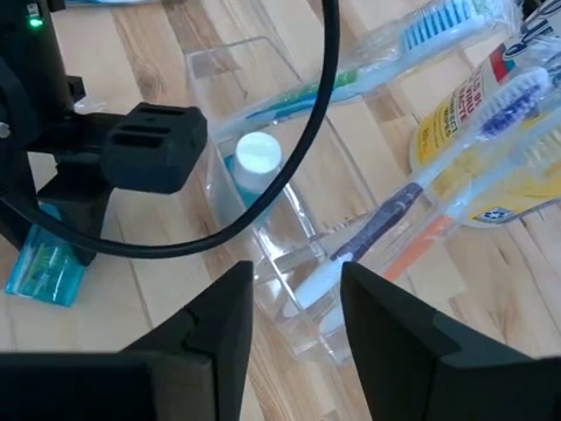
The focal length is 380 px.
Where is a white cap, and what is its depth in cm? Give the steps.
Location: (257, 158)
Edge pixels: (249, 189), (265, 133)
Apparent size = √((265 − 249)² + (189 − 133)²) = 58 px
Real size ≈ 3.4 cm
Depth = focal length × real size / apparent size = 380 × 3.4 / 58 = 22.3 cm
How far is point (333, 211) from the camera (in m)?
0.285
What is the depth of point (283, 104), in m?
0.208
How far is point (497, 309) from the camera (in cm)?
28.1
